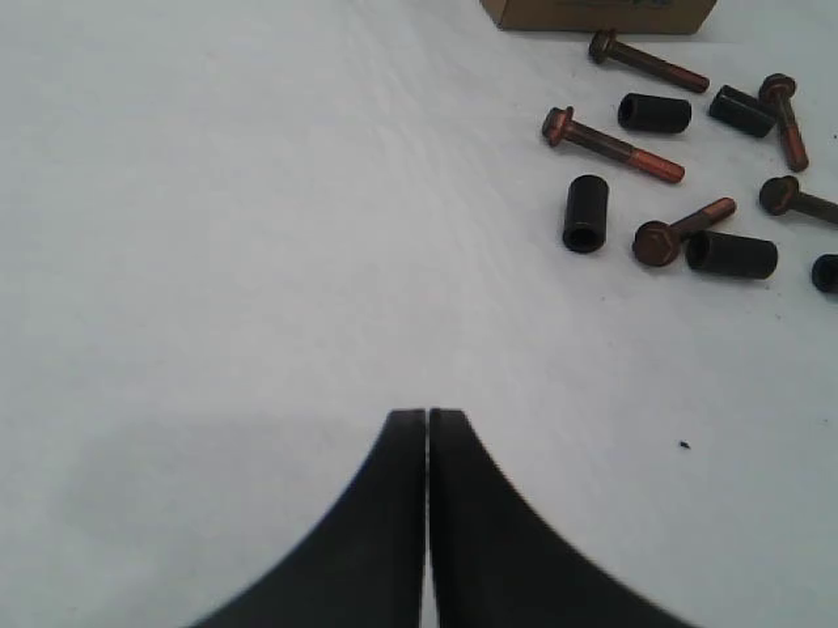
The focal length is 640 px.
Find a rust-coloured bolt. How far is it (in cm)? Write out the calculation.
Location: (559, 127)
Endpoints: (545, 121), (664, 158)
Size in the image = √((664 - 545)² + (158 - 121)²) = 125 px
Physical size ≈ 6.2 cm
Depth = focal length · physical size / size in the image = 640 · 6.2 / 125 = 31.7 cm
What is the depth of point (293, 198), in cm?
26.4
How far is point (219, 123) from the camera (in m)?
0.281
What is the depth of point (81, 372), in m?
0.198
